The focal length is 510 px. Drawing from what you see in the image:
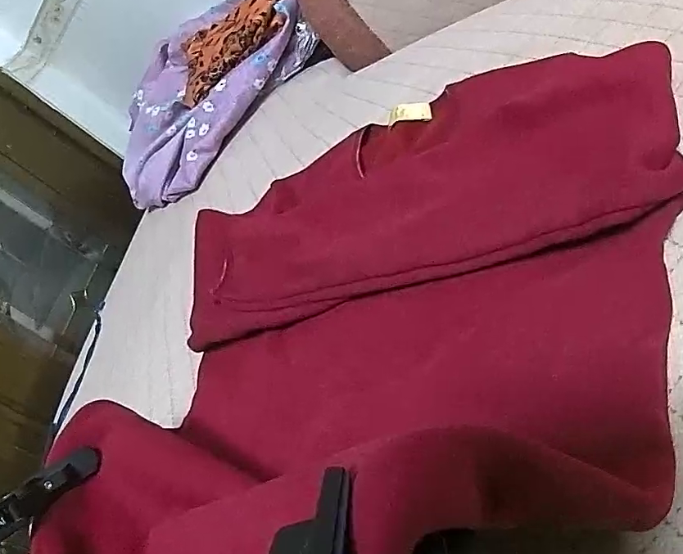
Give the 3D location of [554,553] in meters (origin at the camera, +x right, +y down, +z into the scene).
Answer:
(0.079, 0.100, 0.153)

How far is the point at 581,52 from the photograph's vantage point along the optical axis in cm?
33.2

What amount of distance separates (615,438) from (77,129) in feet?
4.617

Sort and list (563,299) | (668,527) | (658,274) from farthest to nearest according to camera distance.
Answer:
(563,299) → (658,274) → (668,527)

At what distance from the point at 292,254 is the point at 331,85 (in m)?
0.387

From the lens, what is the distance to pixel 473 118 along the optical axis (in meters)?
0.351

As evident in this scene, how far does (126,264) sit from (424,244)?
2.395ft

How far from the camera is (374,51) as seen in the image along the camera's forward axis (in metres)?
0.638

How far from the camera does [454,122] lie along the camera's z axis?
1.215 feet

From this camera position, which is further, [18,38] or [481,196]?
[18,38]

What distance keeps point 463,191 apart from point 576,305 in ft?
0.368

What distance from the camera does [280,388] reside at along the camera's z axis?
32.3cm

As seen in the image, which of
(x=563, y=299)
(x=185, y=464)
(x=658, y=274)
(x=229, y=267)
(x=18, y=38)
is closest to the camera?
(x=658, y=274)

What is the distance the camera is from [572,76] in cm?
27.6

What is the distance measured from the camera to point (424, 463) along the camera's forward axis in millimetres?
99

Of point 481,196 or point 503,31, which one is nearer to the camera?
point 481,196

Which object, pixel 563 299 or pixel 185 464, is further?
pixel 185 464

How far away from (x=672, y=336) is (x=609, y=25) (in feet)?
0.940

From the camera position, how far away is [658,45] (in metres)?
0.244

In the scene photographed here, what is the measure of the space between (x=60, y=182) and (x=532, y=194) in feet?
4.116

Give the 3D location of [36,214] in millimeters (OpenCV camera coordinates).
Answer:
(-771, -184, 1105)

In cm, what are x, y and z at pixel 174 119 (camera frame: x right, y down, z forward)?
(-31.0, -29.9, 87.1)

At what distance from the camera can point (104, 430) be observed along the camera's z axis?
28.9 centimetres
